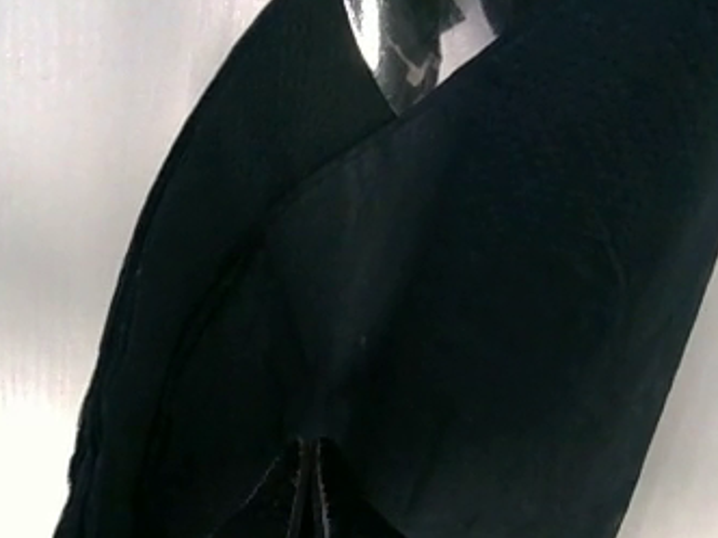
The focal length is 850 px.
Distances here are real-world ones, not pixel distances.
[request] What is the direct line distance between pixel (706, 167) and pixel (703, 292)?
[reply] Approximately 2.2 cm.
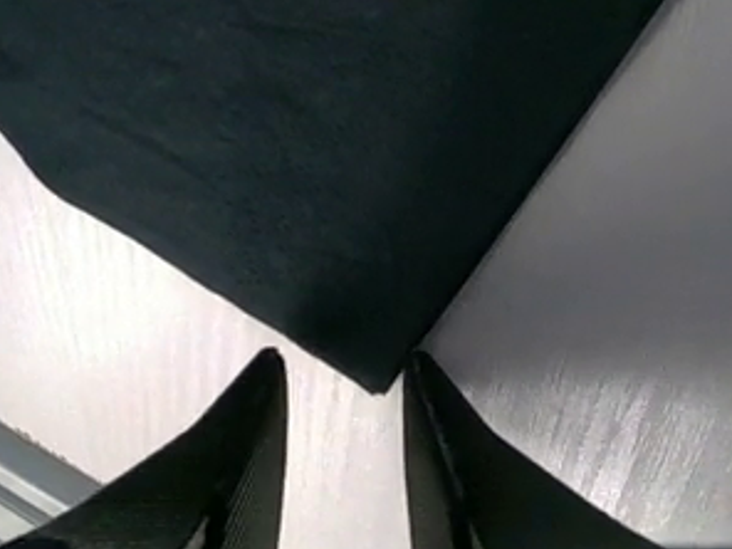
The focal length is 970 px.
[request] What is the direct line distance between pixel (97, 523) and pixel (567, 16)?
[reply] Approximately 7.4 cm.
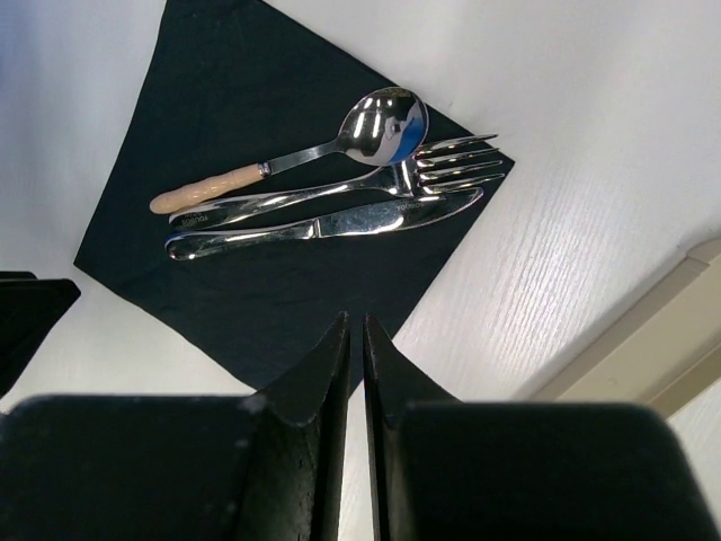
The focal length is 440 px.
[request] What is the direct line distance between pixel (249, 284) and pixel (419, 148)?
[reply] Approximately 12.8 cm.
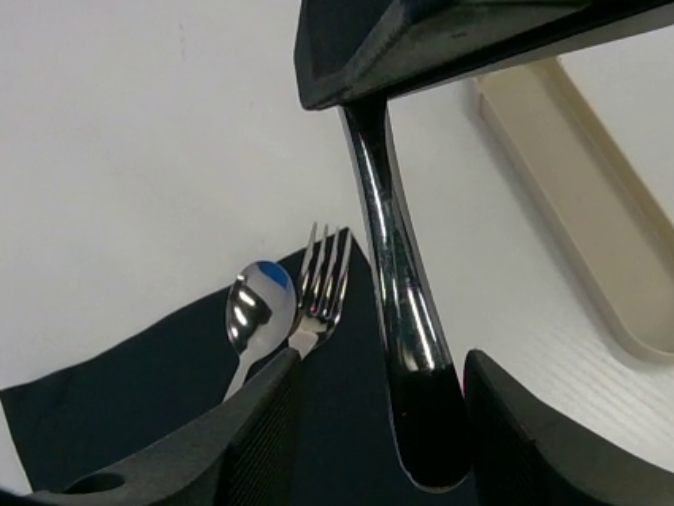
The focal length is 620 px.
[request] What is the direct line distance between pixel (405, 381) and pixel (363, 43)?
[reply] Approximately 6.4 cm.
